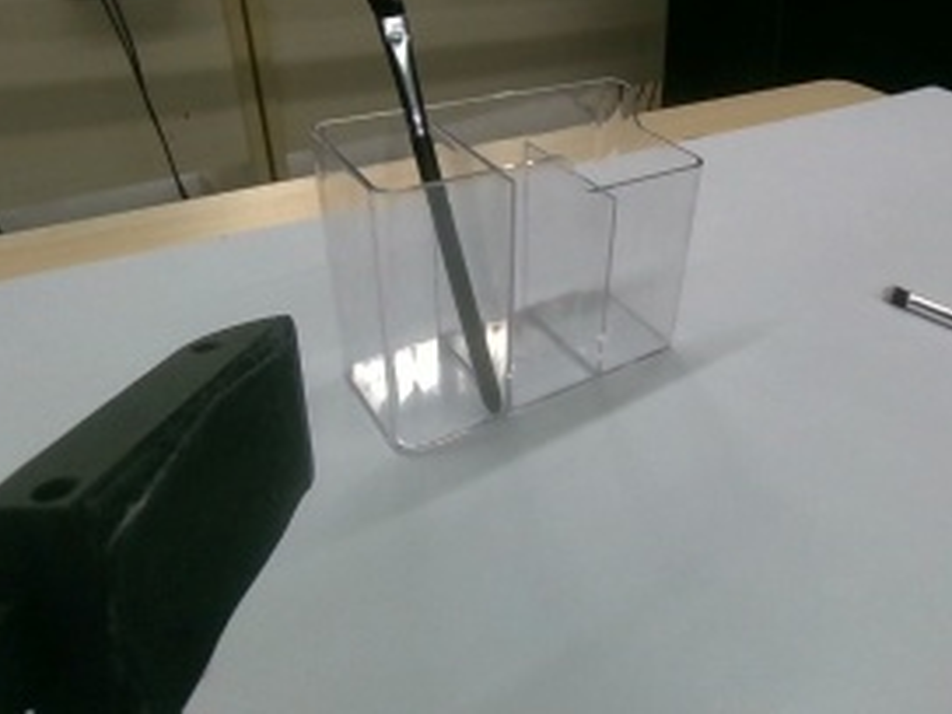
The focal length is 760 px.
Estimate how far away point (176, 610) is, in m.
0.063
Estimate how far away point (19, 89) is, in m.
1.166
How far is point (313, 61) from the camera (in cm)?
144.0
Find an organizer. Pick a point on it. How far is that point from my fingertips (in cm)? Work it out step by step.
Where the fingertips would meet: pixel (654, 344), depth ≈ 11.4 cm
Organizer: pixel (565, 190), depth ≈ 24.4 cm
Ahead = object depth - fingertip depth = 24.4 - 11.4 = 13.0 cm
Right of the fingertips ≈ -1.7 cm
Down from the fingertips ≈ -4.1 cm
Total distance = sqrt(ahead^2 + right^2 + down^2) = sqrt(13.0^2 + (-1.7)^2 + (-4.1)^2) = 13.7 cm
